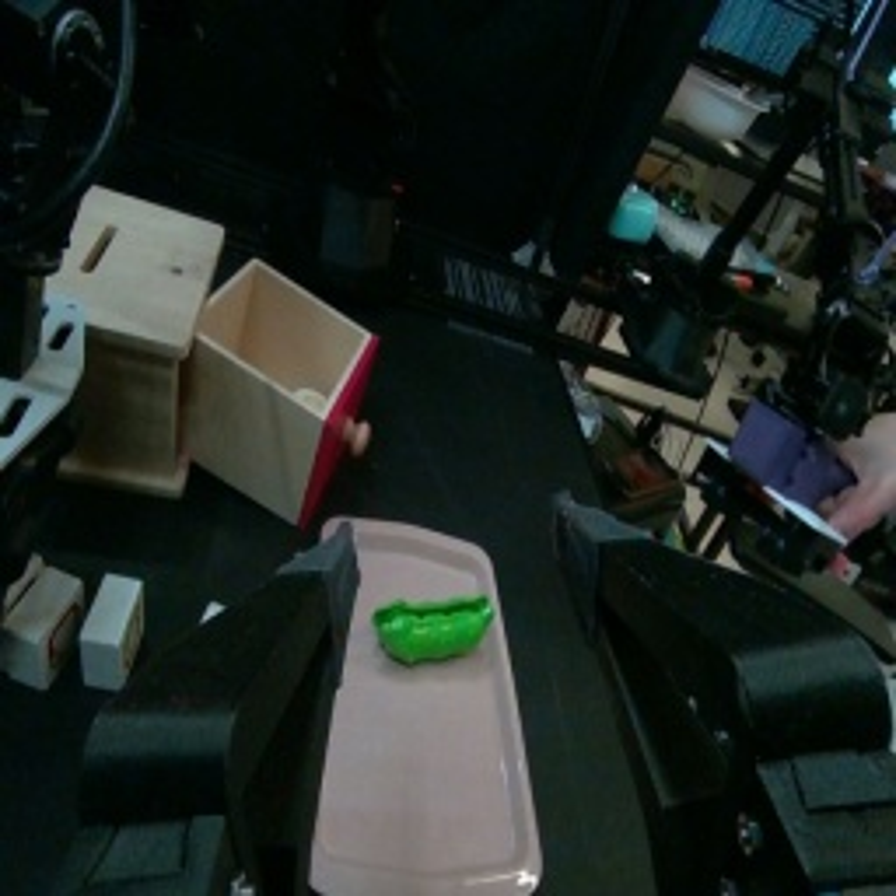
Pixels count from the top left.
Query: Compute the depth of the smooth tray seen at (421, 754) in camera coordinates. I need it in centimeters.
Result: 36.3 centimeters.
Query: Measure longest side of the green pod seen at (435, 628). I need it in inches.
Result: 3.2 inches.
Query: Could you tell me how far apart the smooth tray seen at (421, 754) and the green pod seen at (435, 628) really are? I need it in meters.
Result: 0.064 meters.
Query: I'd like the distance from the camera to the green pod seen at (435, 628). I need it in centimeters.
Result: 39.1 centimeters.
